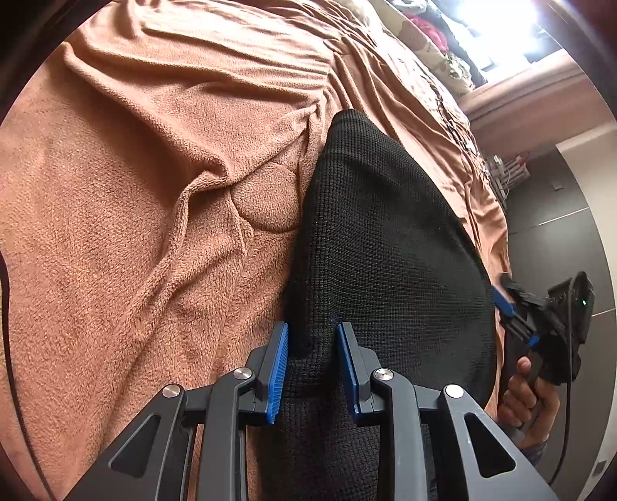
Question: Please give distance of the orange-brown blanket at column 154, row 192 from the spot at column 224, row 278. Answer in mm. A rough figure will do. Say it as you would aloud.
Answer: Sixty-one millimetres.

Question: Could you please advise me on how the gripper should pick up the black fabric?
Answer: Pinch a fold gently and lift slowly.

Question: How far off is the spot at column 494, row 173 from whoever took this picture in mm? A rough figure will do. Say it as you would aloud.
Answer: One thousand sixty-nine millimetres.

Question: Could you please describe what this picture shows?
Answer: A gripper with blue-edged jaws reaches towards a black textured cloth lying on a rumpled orange-brown blanket, while a hand holds another black and blue device at the right.

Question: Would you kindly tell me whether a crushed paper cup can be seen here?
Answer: No, there isn't one in view.

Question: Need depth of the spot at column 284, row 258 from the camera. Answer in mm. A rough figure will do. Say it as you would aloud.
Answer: One hundred forty millimetres.

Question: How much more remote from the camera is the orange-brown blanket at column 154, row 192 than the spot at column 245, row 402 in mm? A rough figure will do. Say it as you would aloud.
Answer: Thirty-two millimetres.

